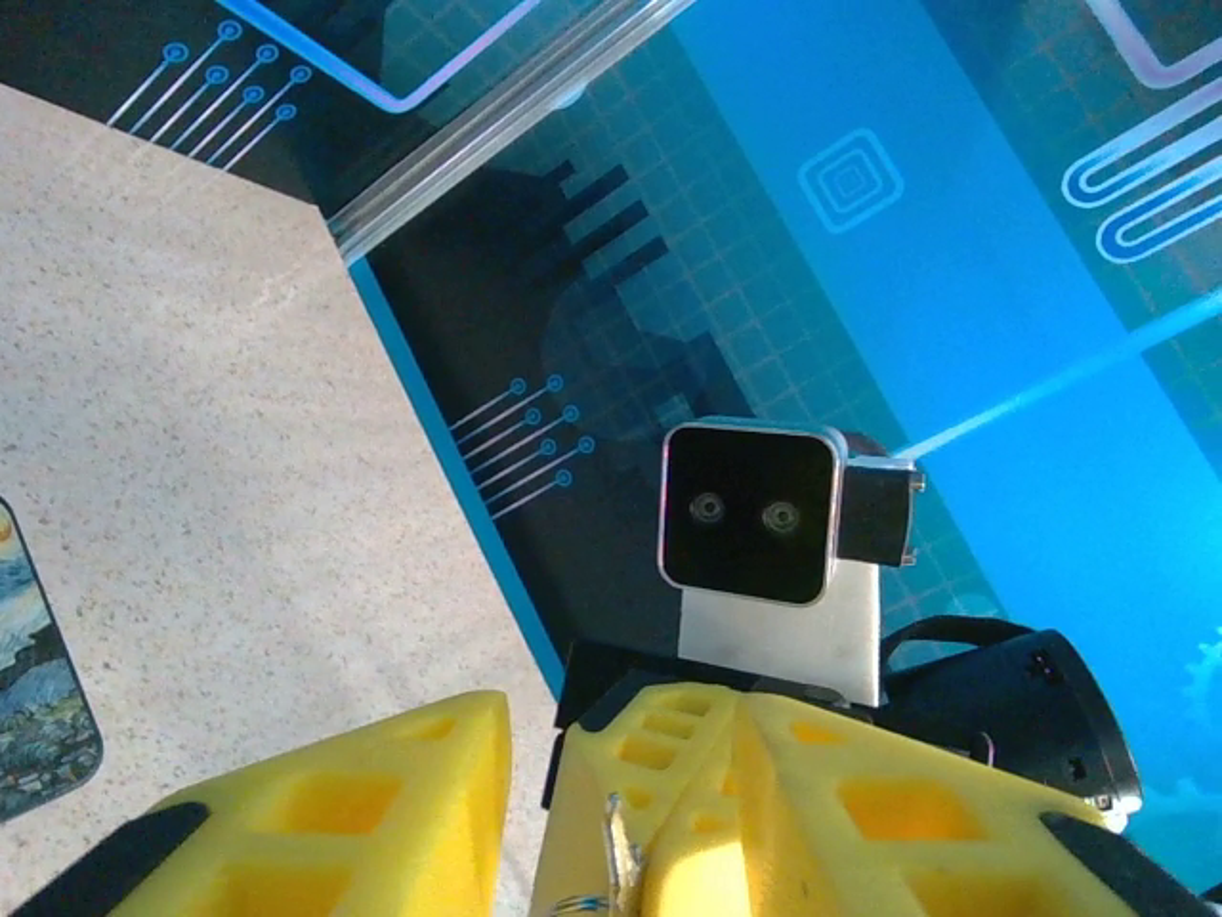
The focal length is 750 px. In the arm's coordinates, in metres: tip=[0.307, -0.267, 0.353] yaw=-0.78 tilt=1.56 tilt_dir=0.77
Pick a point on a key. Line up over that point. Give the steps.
Key: at (621, 860)
Going straight down, the gripper lands: left of the picture
Offset right in the picture ~ 0.016 m
Offset up in the picture ~ -0.004 m
Picture right, in the arm's axes = (cos(yaw), sin(yaw)) = (cos(-0.78), sin(-0.78)) = (0.711, -0.703)
Picture up, in the arm's axes = (-sin(yaw), cos(yaw)) = (0.703, 0.711)
Move = offset right * picture right + offset up * picture up = 0.016 * (0.711, -0.703) + (-0.004) * (0.703, 0.711) = (0.009, -0.014) m
Goal = tip + move = (0.307, -0.267) + (0.009, -0.014) = (0.316, -0.281) m
Distance to move = sqrt(0.009**2 + (-0.014)**2) = 0.017 m
Lined up to begin with (within 0.02 m)? 0.017 < 0.02, so yes
